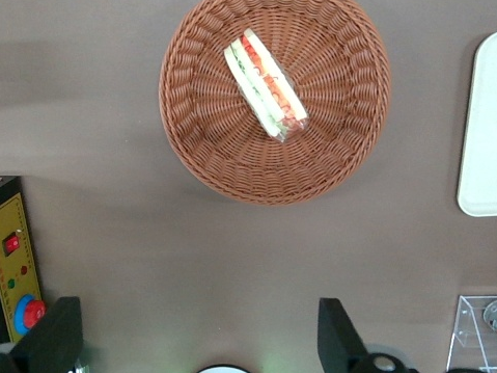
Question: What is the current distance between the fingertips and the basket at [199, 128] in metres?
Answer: 0.423

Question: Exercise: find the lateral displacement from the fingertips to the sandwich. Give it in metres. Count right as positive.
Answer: 0.050

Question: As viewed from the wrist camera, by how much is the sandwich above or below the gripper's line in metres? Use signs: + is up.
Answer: 0.103

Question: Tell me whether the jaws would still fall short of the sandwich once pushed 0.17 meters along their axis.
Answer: Yes

